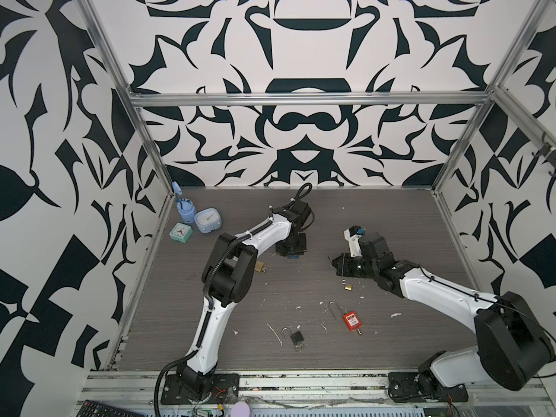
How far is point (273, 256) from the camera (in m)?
1.022
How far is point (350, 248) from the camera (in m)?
0.809
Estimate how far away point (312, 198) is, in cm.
94.3
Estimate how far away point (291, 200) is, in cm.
87.7
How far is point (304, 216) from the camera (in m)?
0.862
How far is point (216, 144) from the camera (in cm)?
111.9
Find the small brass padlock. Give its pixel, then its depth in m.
(348, 286), 0.940 m
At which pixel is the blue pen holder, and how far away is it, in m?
(187, 210), 1.065 m
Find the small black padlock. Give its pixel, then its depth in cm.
(297, 338), 84.0 cm
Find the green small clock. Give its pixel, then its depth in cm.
(180, 232), 106.0 cm
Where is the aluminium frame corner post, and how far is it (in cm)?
(164, 175), 119.5 cm
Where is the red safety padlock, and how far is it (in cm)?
(350, 318), 86.1 cm
